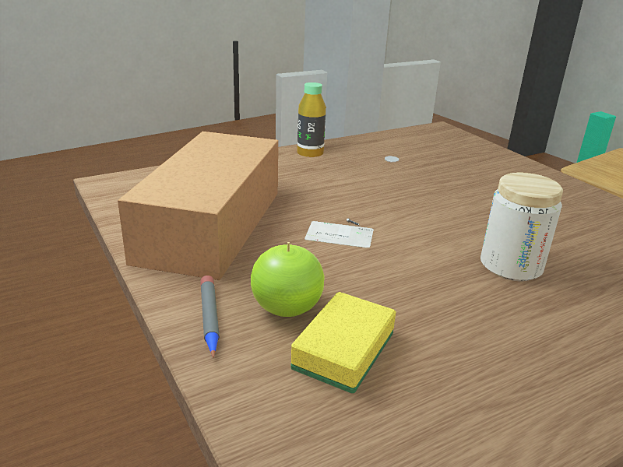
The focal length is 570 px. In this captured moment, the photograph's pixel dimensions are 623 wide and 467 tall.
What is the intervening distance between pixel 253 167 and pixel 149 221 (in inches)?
6.26

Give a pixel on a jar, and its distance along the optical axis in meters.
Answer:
(521,226), 0.645 meters

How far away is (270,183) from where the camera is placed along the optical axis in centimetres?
82.1

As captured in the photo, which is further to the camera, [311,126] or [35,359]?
[35,359]

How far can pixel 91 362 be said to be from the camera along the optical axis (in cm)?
163.5

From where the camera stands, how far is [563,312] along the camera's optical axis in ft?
2.073

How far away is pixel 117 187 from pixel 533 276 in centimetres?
60.1

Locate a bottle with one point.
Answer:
(311, 121)

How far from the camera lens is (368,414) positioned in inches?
19.26

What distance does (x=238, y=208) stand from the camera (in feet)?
2.263

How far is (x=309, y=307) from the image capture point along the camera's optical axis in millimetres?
587

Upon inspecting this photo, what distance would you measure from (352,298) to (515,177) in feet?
0.834

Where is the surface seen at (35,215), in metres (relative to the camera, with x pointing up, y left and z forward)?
(0.077, 1.158, 2.401)

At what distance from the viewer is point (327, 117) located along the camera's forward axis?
100.36 inches

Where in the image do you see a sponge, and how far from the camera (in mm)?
(343, 342), 525 mm

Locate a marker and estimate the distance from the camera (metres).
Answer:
[209, 313], 0.580 metres

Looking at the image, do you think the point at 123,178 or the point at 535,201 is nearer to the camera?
the point at 535,201

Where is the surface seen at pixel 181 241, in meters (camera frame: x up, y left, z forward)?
(-0.009, 0.146, 0.645)

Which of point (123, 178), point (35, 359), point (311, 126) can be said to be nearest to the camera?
point (123, 178)

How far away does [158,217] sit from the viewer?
0.636m

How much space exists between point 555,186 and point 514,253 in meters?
0.089
